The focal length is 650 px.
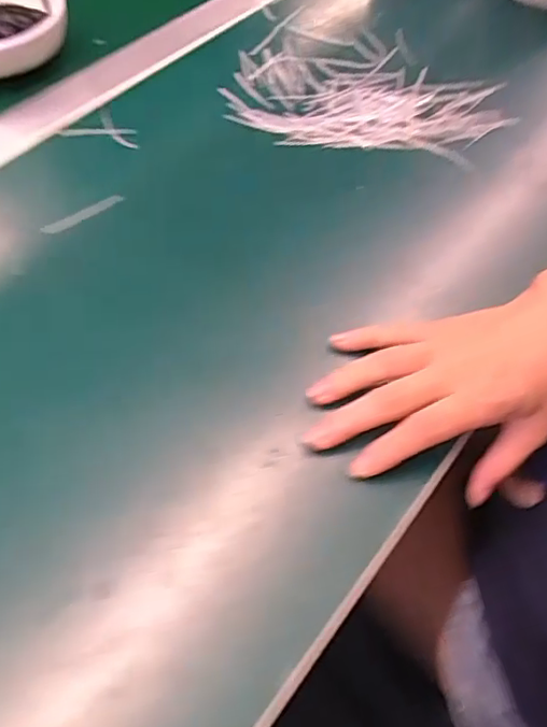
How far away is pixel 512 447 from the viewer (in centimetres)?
34.5

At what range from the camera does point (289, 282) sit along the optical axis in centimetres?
63.6

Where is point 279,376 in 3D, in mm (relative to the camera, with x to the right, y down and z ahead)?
(8, 14, 759)

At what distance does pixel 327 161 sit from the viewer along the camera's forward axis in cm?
48.4

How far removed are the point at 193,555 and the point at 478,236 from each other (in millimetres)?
552

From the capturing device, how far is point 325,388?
1.125 ft

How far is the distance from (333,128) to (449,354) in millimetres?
220

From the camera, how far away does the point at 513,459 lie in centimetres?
34.6

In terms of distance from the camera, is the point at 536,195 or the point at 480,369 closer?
the point at 480,369

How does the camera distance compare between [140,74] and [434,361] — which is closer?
[434,361]

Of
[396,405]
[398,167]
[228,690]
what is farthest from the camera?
[228,690]

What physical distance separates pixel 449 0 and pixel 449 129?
0.22m

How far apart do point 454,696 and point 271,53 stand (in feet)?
1.68

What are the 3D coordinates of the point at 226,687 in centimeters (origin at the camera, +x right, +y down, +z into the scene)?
(-6.7, 47.5, 100.5)

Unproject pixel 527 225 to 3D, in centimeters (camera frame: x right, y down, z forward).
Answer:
(30.5, -16.7, 76.4)

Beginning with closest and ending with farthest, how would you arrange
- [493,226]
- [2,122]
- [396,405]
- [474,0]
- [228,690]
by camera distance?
[396,405] < [2,122] < [474,0] < [493,226] < [228,690]

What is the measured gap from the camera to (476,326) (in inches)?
13.80

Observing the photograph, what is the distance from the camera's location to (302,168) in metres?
0.48

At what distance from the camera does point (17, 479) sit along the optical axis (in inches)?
29.54

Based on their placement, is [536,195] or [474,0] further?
[536,195]

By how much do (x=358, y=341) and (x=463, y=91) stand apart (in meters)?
0.27

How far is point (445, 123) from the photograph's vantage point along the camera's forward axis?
0.48 meters

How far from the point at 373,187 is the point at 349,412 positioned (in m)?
0.30
